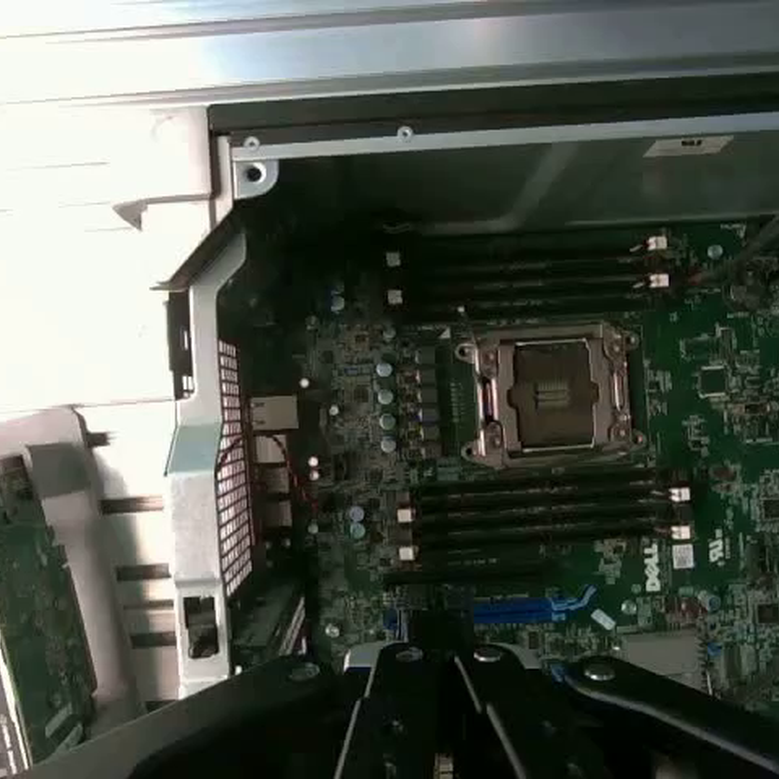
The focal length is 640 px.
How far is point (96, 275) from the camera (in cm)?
37.0
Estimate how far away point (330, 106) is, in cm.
20.4
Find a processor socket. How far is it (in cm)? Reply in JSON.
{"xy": [552, 396], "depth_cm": 35.1}
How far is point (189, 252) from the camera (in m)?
0.207
